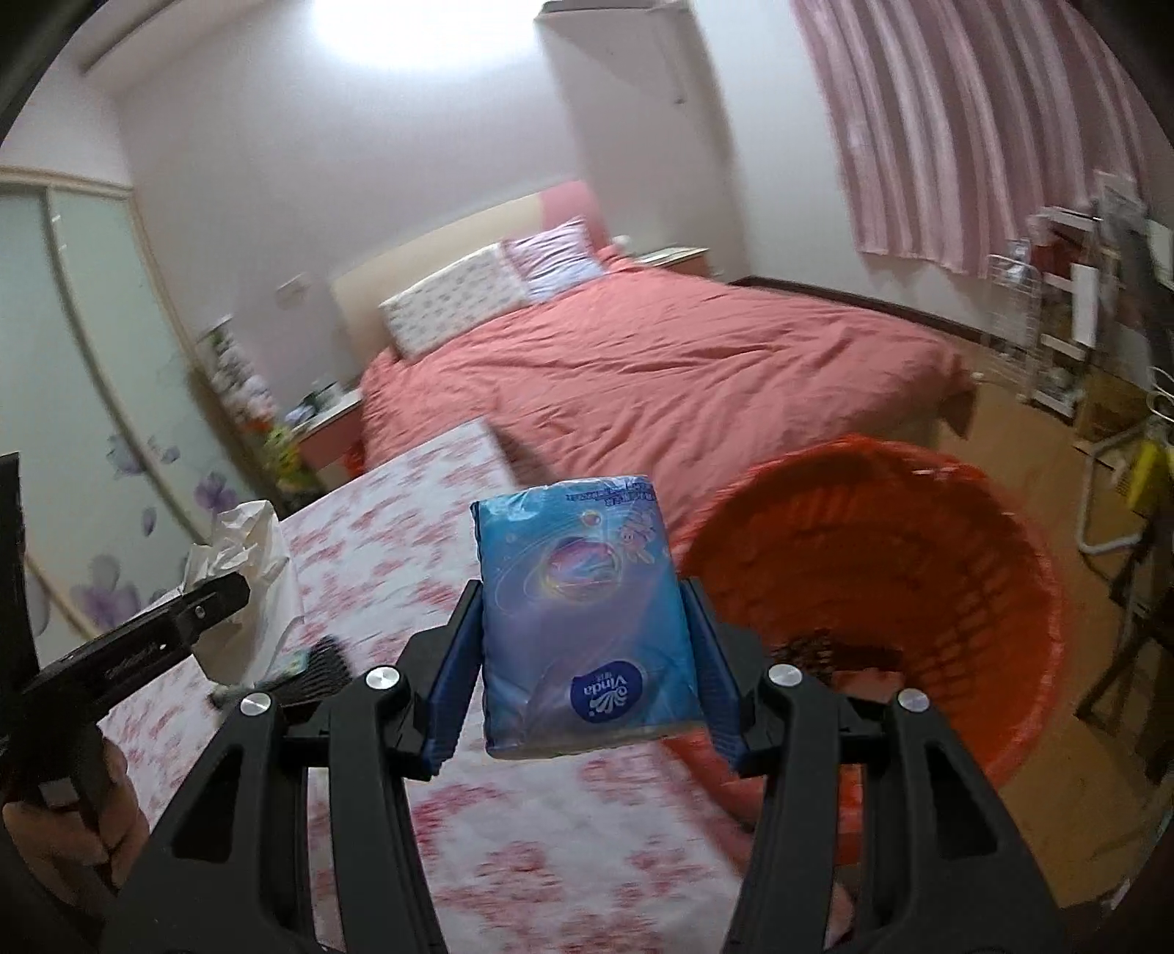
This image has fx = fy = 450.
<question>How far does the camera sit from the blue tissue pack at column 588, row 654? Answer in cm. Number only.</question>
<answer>9.6</answer>
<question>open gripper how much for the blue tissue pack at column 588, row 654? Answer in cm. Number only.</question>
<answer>4.7</answer>
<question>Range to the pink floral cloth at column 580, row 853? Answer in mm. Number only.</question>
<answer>143</answer>
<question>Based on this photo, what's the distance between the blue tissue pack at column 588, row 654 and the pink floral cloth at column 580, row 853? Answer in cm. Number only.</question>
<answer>12.8</answer>
